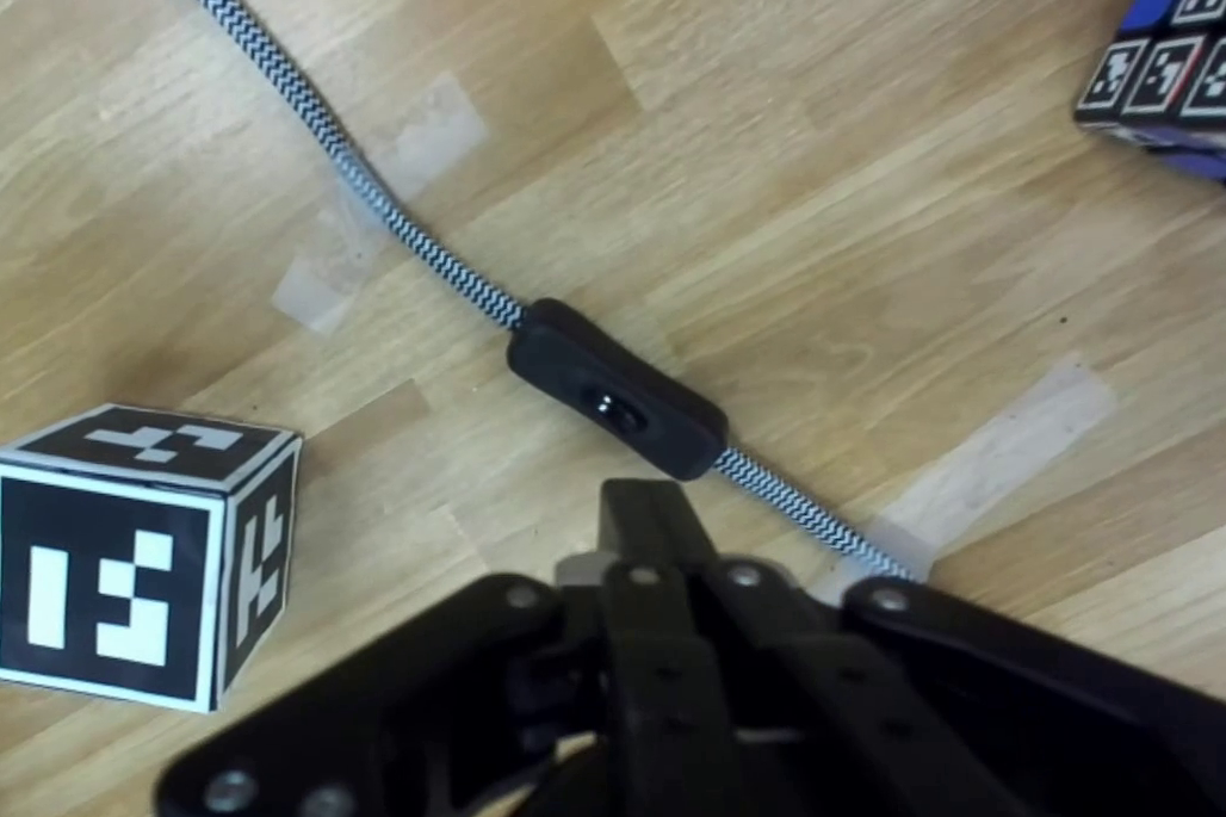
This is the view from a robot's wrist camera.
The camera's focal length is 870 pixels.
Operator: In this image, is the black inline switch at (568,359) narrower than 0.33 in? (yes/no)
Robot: No.
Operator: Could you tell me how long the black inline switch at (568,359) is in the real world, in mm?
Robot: 58 mm.
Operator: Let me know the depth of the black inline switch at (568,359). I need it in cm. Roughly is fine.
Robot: 21 cm.
